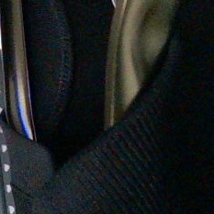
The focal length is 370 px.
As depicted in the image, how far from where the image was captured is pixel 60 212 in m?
0.07

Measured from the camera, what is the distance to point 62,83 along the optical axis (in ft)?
0.46

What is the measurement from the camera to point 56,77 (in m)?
0.14

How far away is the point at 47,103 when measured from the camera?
0.14 metres

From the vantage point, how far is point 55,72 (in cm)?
14.2

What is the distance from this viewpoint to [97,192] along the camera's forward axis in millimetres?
67

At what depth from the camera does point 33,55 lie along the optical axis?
5.78 inches

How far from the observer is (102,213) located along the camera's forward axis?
6.7 centimetres
